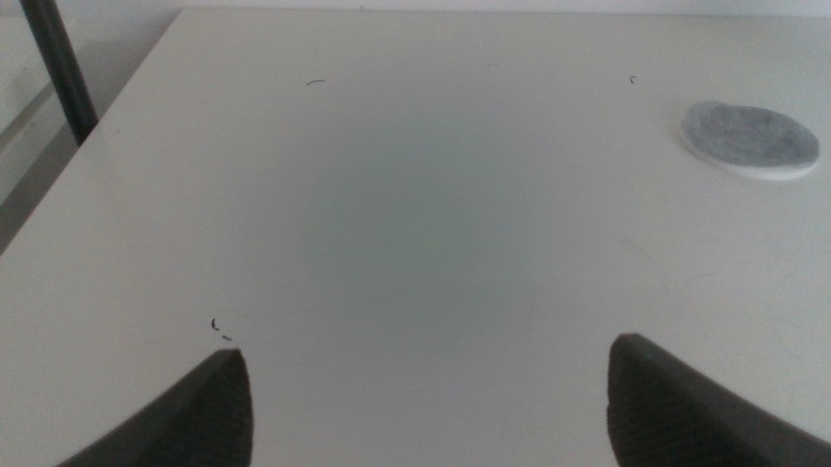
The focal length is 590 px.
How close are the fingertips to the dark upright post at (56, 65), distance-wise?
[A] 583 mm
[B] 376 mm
B
